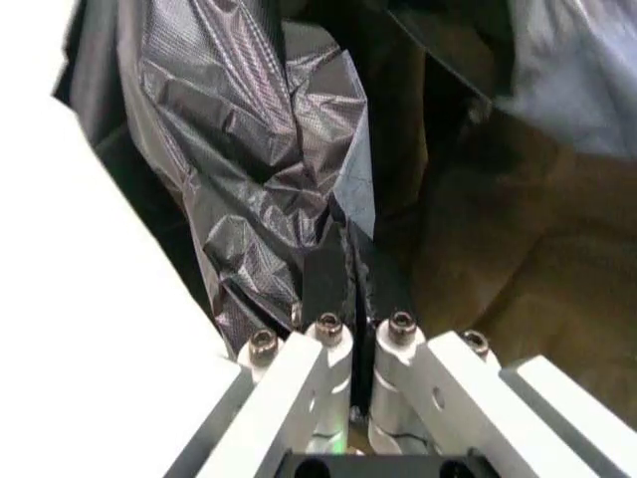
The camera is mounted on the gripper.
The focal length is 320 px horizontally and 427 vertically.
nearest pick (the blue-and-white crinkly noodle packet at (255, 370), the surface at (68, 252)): no blue-and-white crinkly noodle packet in this image
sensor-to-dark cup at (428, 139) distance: not visible
garbage bag position in the image: (250, 169)
